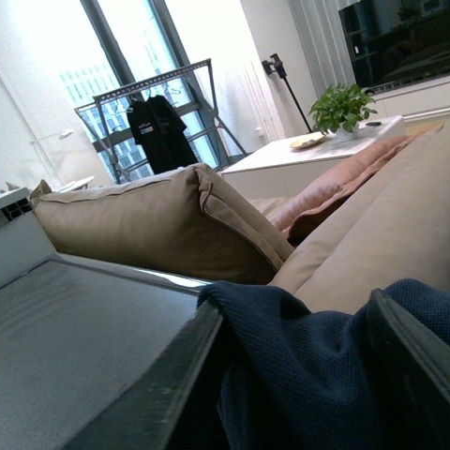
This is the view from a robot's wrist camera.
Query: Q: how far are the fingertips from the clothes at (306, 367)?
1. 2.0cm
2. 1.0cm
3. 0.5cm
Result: 1. 2.0cm
